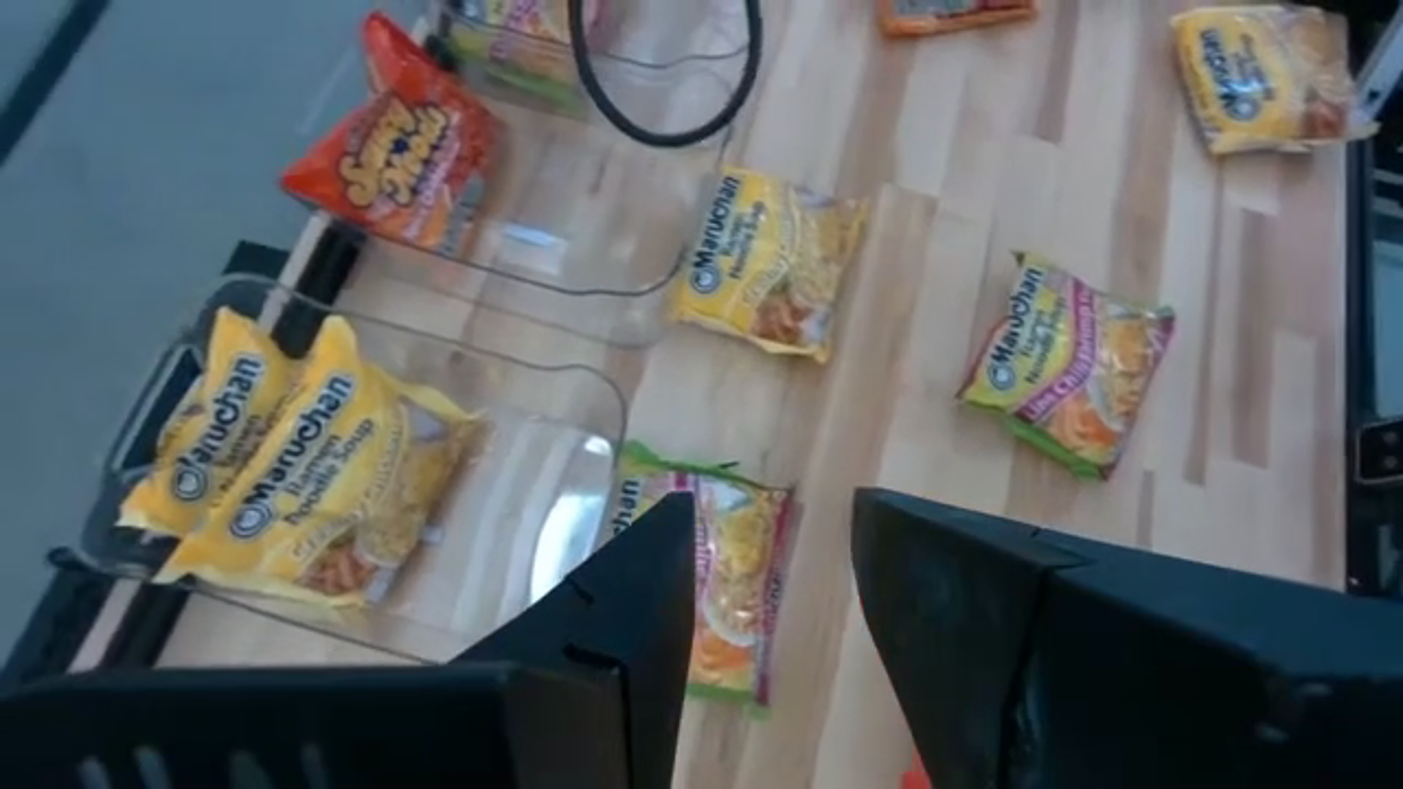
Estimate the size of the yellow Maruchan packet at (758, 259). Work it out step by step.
Physical size ~ 10.3 cm
Endpoints: (695, 242), (838, 281)
Size in the image = sqrt((838 - 695)**2 + (281 - 242)**2) = 148 px
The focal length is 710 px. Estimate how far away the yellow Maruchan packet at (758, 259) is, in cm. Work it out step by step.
Depth = focal length * physical size / size in the image = 710 * 10.3 / 148 = 49.4 cm
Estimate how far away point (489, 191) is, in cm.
53.9
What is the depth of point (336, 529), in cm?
39.1
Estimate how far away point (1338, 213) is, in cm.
56.7
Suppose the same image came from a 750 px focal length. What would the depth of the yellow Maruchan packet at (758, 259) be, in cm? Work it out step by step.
Depth = focal length * physical size / size in the image = 750 * 10.3 / 148 = 52.2 cm
